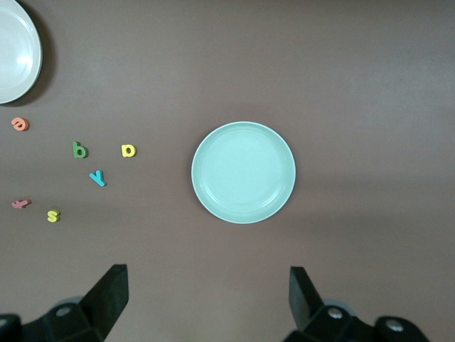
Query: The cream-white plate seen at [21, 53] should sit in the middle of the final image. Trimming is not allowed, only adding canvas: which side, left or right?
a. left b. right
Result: a
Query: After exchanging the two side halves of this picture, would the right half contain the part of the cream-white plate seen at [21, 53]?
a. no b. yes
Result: b
